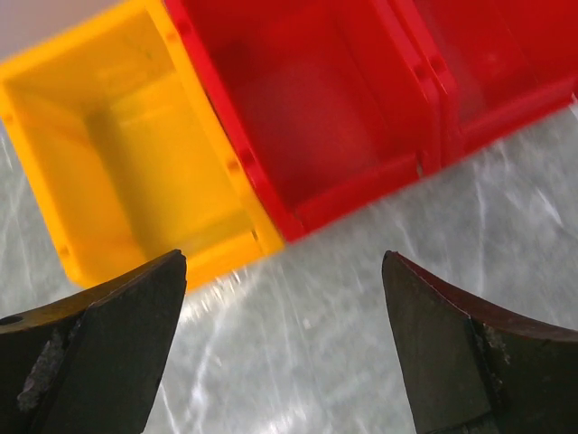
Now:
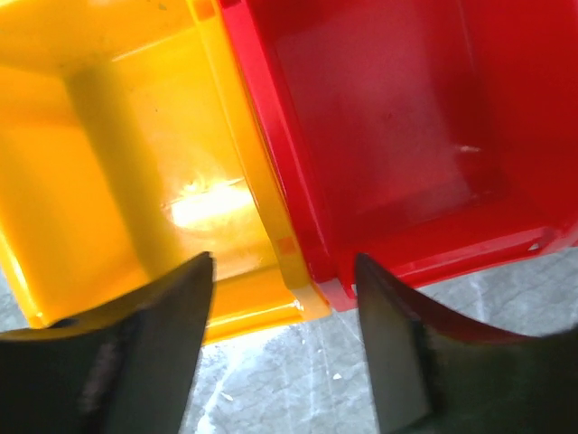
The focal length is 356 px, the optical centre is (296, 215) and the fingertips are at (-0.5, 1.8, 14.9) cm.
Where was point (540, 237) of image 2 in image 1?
[416, 156]
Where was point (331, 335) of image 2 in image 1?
[296, 285]
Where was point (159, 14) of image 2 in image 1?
[147, 62]
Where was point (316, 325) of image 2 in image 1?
[282, 278]
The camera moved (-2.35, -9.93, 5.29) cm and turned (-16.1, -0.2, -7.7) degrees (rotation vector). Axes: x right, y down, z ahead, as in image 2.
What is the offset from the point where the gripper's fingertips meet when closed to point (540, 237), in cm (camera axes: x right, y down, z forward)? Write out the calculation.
Match in image 1: (416, 156)
Lens distortion: small
Without the rotation = (416, 156) rotated by (16.1, 0.2, 7.7) degrees = (442, 64)
Parallax in y = 64 − 237 = -173 px
Pixels from centre = 64 − 215 = -151 px
Depth = (focal length × move down − pixels from centre × move ahead) / parallax = (356 × (-9.93) − (-151) × 5.29) / (-173) = (-3535.08 − (-798.79)) / (-173) = -2736.29 / (-173) = 15.8 cm
Right of the camera ≈ 11.0 cm
Down from the camera ≈ 1.0 cm
Offset = (right, down, depth) − fingertips = (11.0, 1.0, 15.8) − (-0.5, 1.8, 14.9) = (11.5, -0.8, 0.9) cm
Between the fingers? no
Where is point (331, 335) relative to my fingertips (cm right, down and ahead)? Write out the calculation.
Match in image 1: (296, 285)
Lens distortion: small
Without the rotation = (296, 285) rotated by (16.1, 0.2, 7.7) degrees = (295, 184)
Parallax in y = 184 − 335 = -151 px
Pixels from centre = 184 − 215 = -31 px
Depth = (focal length × move down − pixels from centre × move ahead) / parallax = (356 × (-9.93) − (-31) × 5.29) / (-151) = (-3535.08 − (-163.99)) / (-151) = -3371.09 / (-151) = 22.3 cm
Right of the camera = (x − centre x) × depth / focal length = (331 − 296) × 22.3 / 356 = 2.2 cm
Down from the camera = (y − centre y) × depth / focal length = (335 − 215) × 22.3 / 356 = 7.5 cm
Offset = (right, down, depth) − fingertips = (2.2, 7.5, 22.3) − (-0.5, 1.8, 14.9) = (2.7, 5.7, 7.4) cm
Between the fingers? no
